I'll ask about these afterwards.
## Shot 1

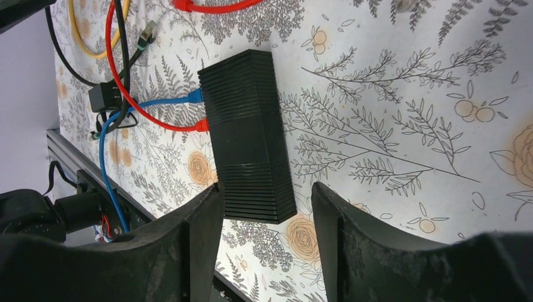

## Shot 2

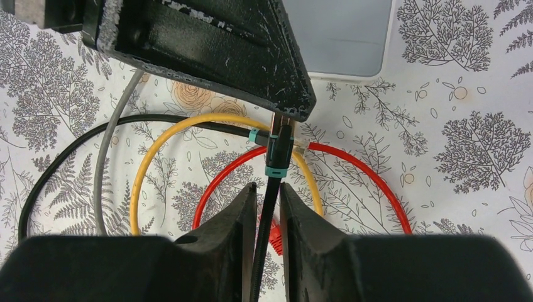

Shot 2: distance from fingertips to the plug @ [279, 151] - 2.8 cm.
